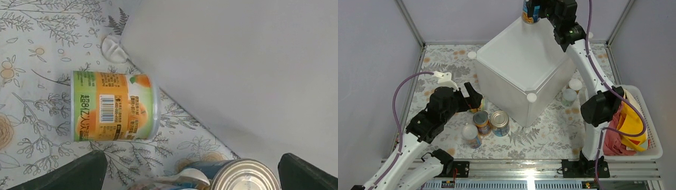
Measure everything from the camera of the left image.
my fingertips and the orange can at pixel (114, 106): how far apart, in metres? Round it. Around 0.16 metres, I'd say.
